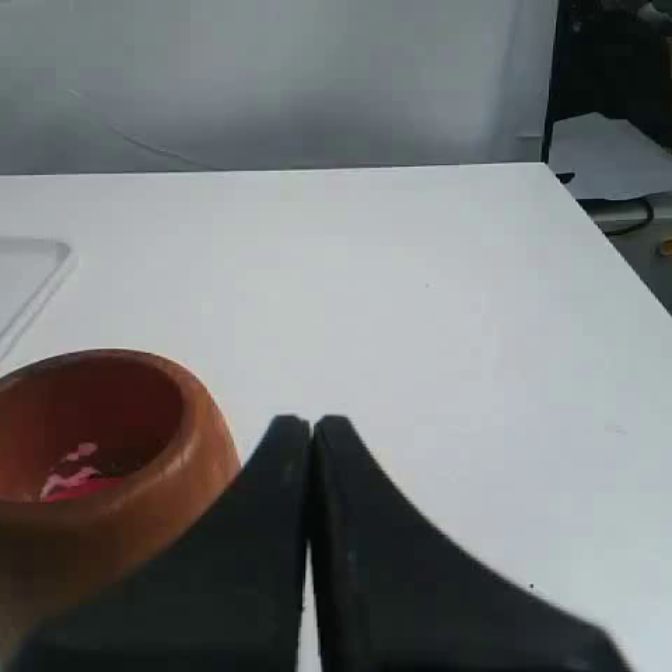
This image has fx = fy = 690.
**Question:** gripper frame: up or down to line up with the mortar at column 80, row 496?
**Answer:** It's down.

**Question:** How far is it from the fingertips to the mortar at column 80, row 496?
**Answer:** Close to 125 millimetres.

